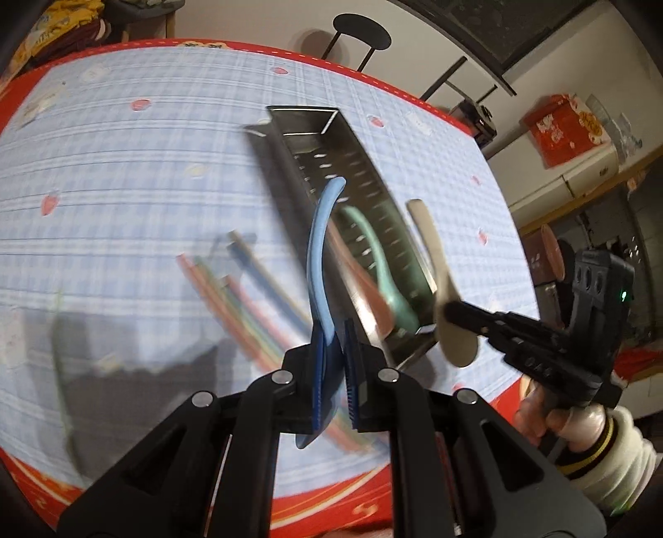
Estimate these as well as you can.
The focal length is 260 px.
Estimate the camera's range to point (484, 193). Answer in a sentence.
Point (484, 193) appears at a camera distance of 46.9 centimeters.
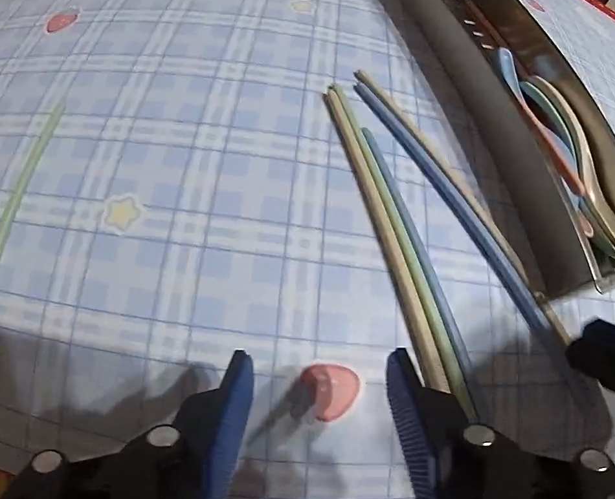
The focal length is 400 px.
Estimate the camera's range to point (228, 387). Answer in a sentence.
Point (228, 387) appears at a camera distance of 10.0 centimeters.
